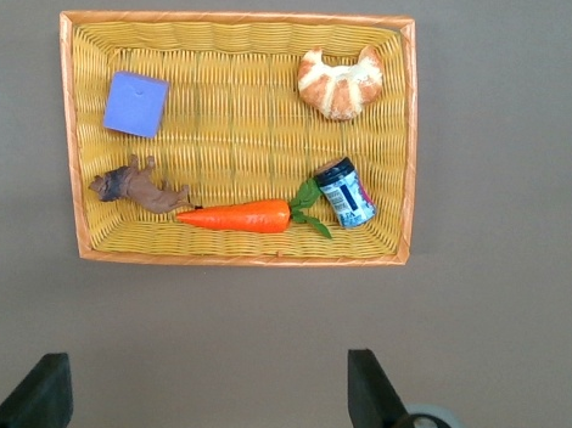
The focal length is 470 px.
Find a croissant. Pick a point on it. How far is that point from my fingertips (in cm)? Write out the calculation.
Where the fingertips would meet: at (211, 358), depth ≈ 16.4 cm
Croissant: at (338, 93), depth ≈ 54.2 cm
Forward = object depth − fingertip depth = 54.2 − 16.4 = 37.8 cm
Right of the fingertips ≈ 12.2 cm
Down from the fingertips ≈ -16.8 cm
Total distance = √(forward² + right² + down²) = √(37.8² + 12.2² + (-16.8)²) = 43.1 cm
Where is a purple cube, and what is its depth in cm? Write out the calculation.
Position in the image: (138, 96)
Edge pixels: (128, 133), (142, 76)
Size in pixels = √((142 − 128)² + (133 − 76)²) = 59 px
Actual size ≈ 6.5 cm
Depth = focal length × actual size ÷ size in pixels = 470 × 6.5 ÷ 59 = 51.8 cm
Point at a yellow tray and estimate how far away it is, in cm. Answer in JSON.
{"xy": [241, 139], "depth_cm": 59.7}
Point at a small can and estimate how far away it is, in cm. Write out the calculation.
Position in the image: (338, 181)
Edge pixels: (329, 163), (360, 223)
Size in pixels = √((360 − 329)² + (223 − 163)²) = 68 px
Actual size ≈ 8.2 cm
Depth = focal length × actual size ÷ size in pixels = 470 × 8.2 ÷ 68 = 56.7 cm
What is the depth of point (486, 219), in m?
0.61
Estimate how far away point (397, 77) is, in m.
0.54
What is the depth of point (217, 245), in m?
0.57
